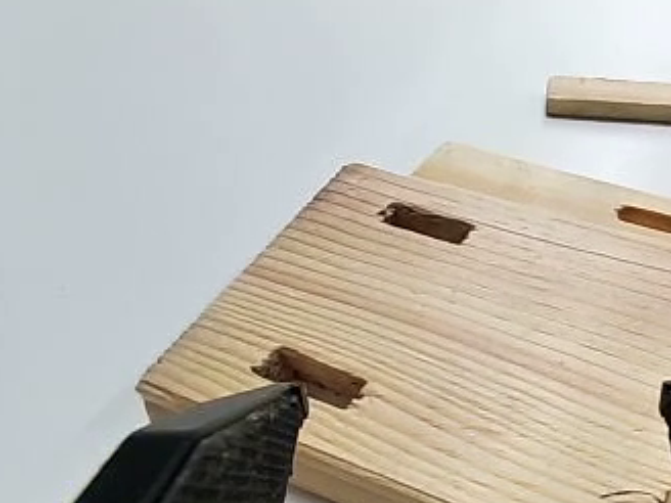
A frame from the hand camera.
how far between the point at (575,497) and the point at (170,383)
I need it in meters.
0.131 m
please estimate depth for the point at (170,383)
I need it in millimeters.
209 mm
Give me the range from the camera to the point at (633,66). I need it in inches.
15.1 in
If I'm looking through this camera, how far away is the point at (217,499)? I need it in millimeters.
72 mm
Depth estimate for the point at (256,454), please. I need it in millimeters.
84 mm
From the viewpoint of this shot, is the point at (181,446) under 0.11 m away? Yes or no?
yes
